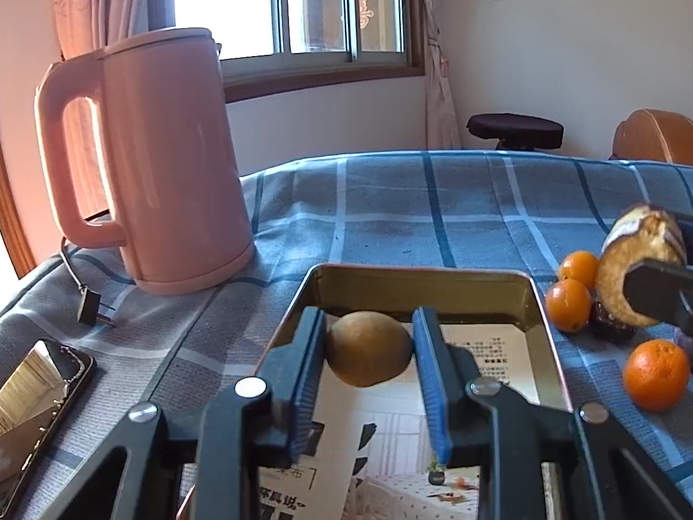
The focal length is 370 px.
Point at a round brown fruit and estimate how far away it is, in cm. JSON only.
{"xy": [370, 348], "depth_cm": 10.6}
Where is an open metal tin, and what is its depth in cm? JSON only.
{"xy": [535, 295], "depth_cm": 20.4}
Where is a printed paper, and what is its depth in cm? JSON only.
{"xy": [409, 474], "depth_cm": 14.9}
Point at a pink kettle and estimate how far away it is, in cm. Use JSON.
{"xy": [152, 164], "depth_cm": 26.0}
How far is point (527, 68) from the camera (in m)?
2.169
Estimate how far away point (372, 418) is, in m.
0.182
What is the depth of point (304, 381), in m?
0.082
